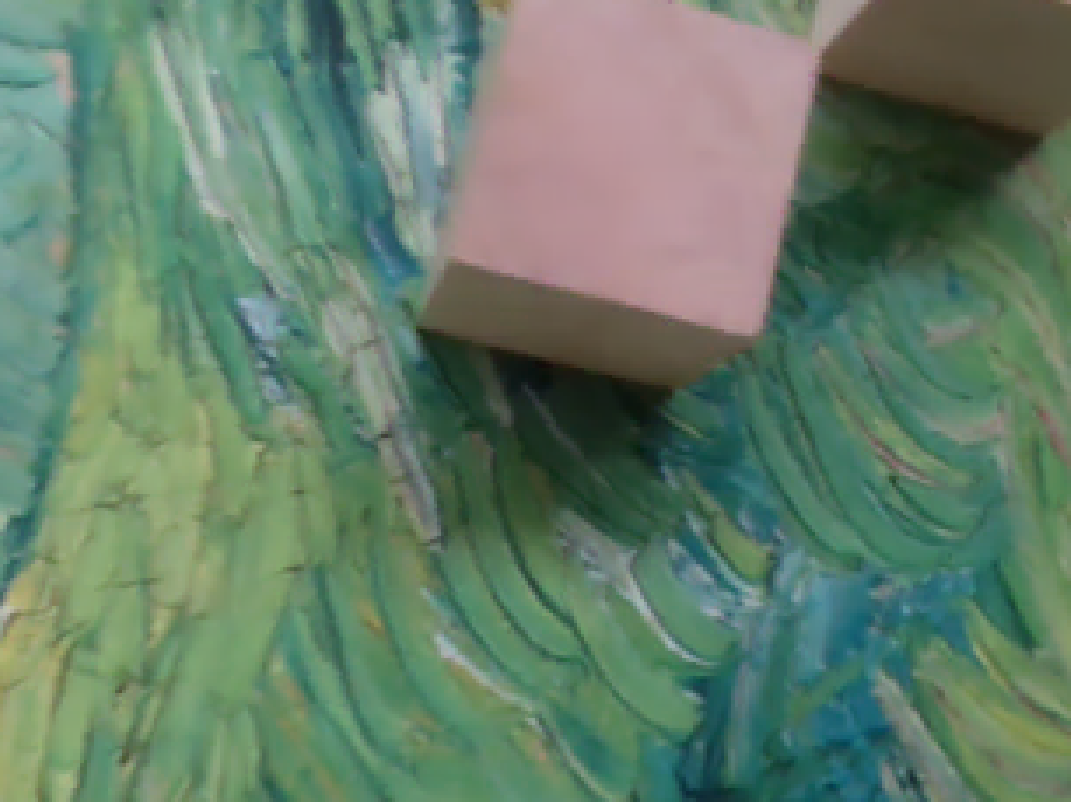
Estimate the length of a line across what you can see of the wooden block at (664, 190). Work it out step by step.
Actual span ≈ 5.8 cm
Endpoints: (469, 141), (781, 220)
Span in pixels = √((781 - 469)² + (220 - 141)²) = 322 px
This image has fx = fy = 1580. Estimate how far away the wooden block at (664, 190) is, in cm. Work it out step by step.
Distance from the camera = focal length · actual span / span in pixels = 1580 · 5.8 / 322 = 28.5 cm
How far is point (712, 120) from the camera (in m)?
0.287
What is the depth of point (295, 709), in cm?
31.7
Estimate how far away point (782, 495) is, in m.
0.344
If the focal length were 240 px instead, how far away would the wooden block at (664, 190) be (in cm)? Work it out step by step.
Distance from the camera = focal length · actual span / span in pixels = 240 · 5.8 / 322 = 4.3 cm
